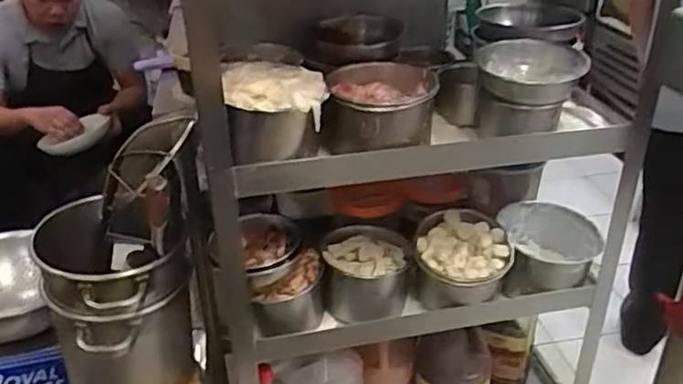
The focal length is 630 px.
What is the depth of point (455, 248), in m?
1.051
